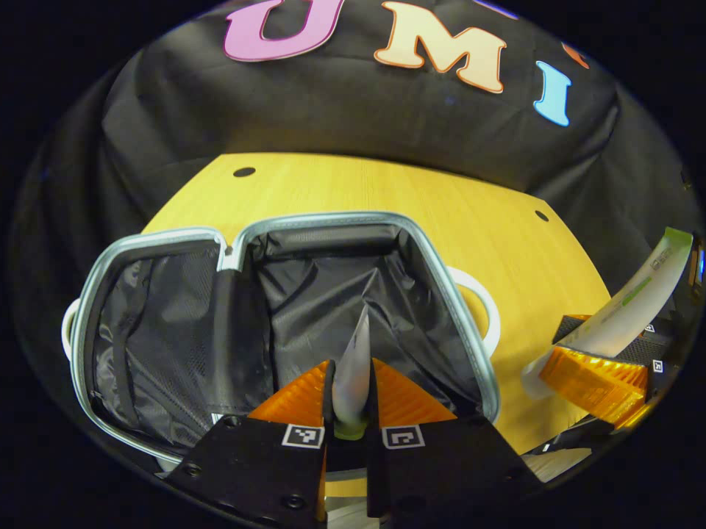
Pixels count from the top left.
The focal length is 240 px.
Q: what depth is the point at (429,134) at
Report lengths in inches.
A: The camera is 20.2 in from the point at (429,134).
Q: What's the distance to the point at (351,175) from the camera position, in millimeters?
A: 538 mm.
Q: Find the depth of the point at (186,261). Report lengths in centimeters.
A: The camera is 24.3 cm from the point at (186,261).
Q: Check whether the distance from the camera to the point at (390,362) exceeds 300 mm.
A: nope
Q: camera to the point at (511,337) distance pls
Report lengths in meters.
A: That's 0.280 m.
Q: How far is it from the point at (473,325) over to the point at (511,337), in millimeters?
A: Best guess: 153 mm.
